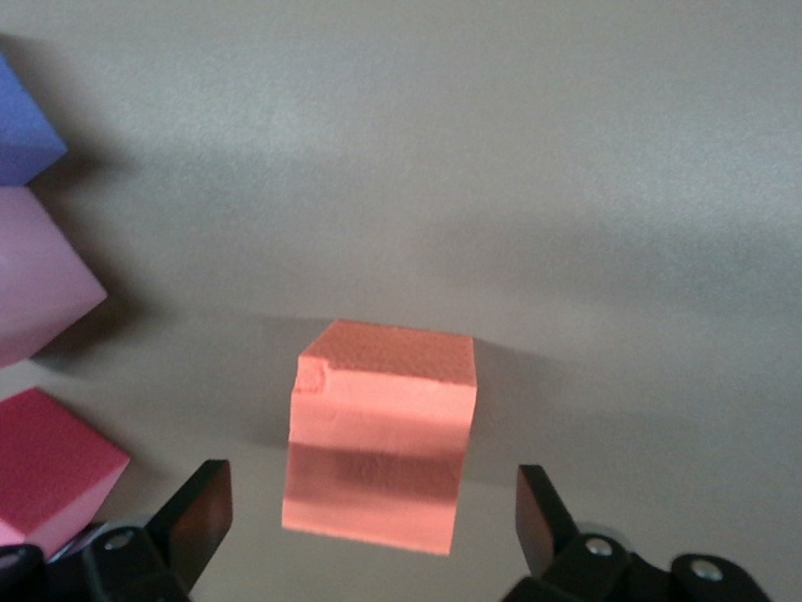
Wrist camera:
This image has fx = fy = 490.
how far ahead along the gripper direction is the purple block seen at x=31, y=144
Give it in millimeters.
40 millimeters
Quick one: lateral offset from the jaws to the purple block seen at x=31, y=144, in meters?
left by 0.139 meters
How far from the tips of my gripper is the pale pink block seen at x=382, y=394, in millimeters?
36 millimeters
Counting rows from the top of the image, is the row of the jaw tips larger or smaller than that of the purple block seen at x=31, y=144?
larger
